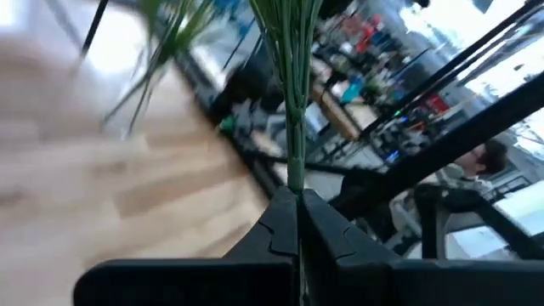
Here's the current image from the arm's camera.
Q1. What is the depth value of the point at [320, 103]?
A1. about 158.3 centimeters

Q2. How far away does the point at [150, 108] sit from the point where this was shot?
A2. about 53.8 centimeters

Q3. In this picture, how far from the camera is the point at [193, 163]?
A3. about 52.4 centimeters

